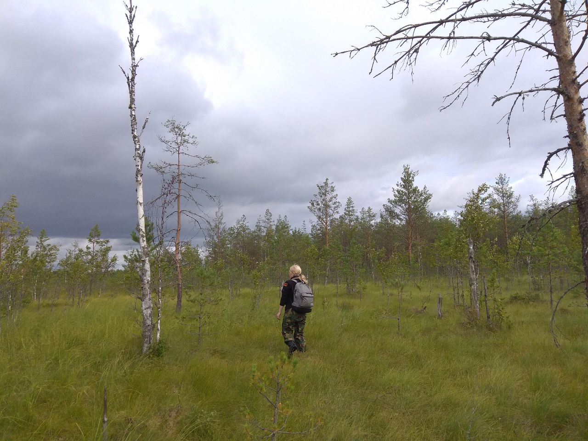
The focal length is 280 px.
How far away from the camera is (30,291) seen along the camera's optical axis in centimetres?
1944

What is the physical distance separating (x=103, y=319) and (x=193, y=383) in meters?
3.80

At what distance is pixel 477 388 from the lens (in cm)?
443

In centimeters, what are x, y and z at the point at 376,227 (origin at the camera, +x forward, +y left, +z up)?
(3853, -1125, -90)

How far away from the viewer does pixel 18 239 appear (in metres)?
10.5

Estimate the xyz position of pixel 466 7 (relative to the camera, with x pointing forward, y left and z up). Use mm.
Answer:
(3027, -1833, 2274)

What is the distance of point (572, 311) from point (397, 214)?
557 inches

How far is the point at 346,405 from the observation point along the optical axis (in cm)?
379

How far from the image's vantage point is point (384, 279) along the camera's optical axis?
1379 centimetres

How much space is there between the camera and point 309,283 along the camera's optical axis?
23656 millimetres

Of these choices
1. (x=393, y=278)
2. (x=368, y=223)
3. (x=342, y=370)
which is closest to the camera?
(x=342, y=370)

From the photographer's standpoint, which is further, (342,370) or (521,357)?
(521,357)

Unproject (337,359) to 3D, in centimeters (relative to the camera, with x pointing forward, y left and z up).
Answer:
(555, -86, -271)

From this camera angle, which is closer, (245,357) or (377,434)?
(377,434)

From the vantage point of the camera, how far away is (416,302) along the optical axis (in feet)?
50.0

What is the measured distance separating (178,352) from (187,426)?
93.6 inches

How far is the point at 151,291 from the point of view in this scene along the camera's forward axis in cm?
587

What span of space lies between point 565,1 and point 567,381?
5.58 metres

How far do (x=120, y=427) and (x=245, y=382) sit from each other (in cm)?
162

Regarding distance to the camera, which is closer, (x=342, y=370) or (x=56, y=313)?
(x=342, y=370)

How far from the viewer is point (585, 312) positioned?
38.2 ft

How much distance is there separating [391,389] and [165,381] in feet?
11.1

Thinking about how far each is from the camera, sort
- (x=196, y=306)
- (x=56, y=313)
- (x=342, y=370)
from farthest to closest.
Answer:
(x=196, y=306)
(x=56, y=313)
(x=342, y=370)
